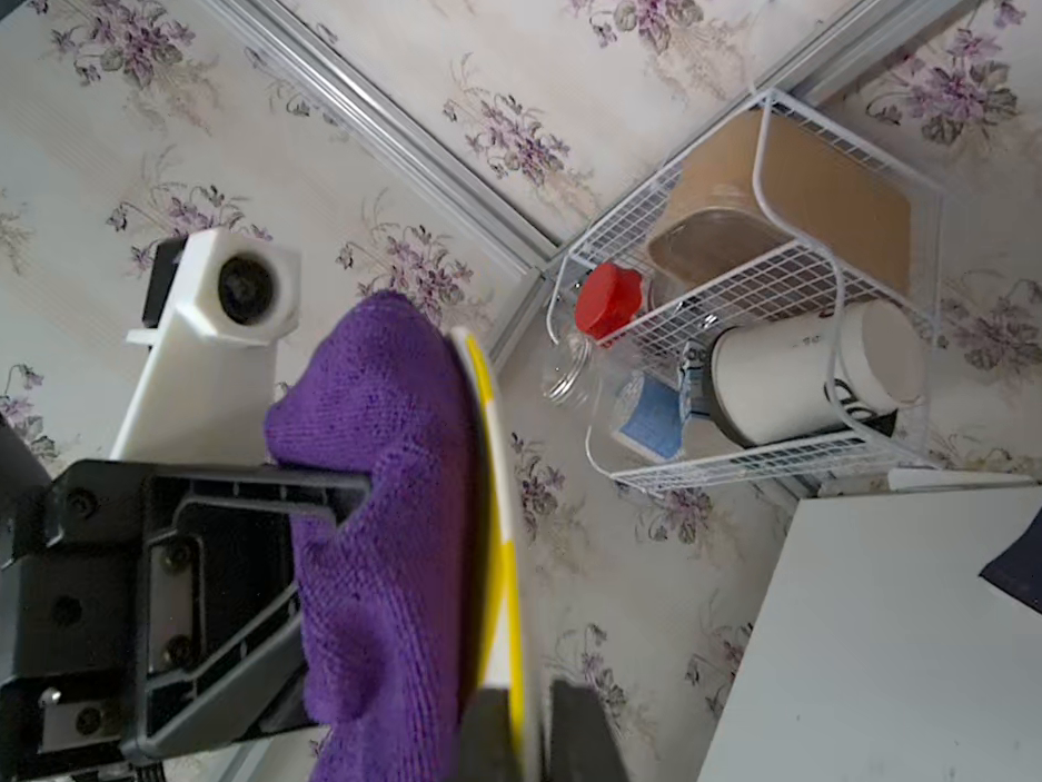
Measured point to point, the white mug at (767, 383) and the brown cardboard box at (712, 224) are 4.0 inches apart.
